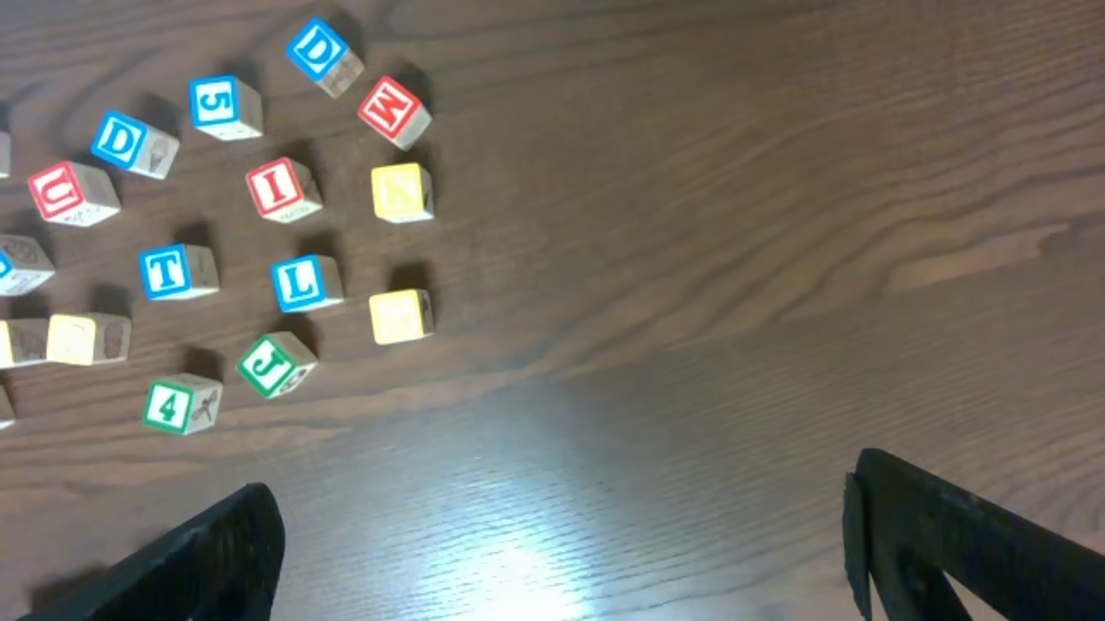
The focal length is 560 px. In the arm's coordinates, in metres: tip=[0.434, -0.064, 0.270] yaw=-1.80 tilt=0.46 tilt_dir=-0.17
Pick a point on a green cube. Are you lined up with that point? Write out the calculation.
Green cube: pixel (278, 363)
Going straight down, the gripper lands at: (562, 374)
Gap right in the picture ≈ -0.177 m
Gap up in the picture ≈ 0.008 m
Picture right, in the arm's axes = (cos(yaw), sin(yaw)) = (cos(-1.80), sin(-1.80)) = (-0.227, -0.974)
Picture up, in the arm's axes = (-sin(yaw), cos(yaw)) = (0.974, -0.227)
Move = gap right · picture right + gap up · picture up = -0.177 · (-0.227, -0.974) + 0.008 · (0.974, -0.227) = (0.048, 0.171) m
Target = tip + move = (0.434, -0.064) + (0.048, 0.171) = (0.482, 0.107) m
Length of the move = √(0.048² + 0.171²) = 0.178 m
Lined up (within 0.02 m)? 0.178 ≥ 0.02, so no
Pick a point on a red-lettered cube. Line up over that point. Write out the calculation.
Red-lettered cube: pixel (282, 181)
Going straight down, the gripper lands at: (562, 374)
Gap right in the picture ≈ -0.175 m
Gap up in the picture ≈ 0.120 m
Picture right, in the arm's axes = (cos(yaw), sin(yaw)) = (cos(-1.80), sin(-1.80)) = (-0.227, -0.974)
Picture up, in the arm's axes = (-sin(yaw), cos(yaw)) = (0.974, -0.227)
Move = gap right · picture right + gap up · picture up = -0.175 · (-0.227, -0.974) + 0.120 · (0.974, -0.227) = (0.157, 0.143) m
Target = tip + move = (0.434, -0.064) + (0.157, 0.143) = (0.591, 0.079) m
Length of the move = √(0.157² + 0.143²) = 0.212 m
Lined up already (within 0.02 m)? 0.212 ≥ 0.02, so no
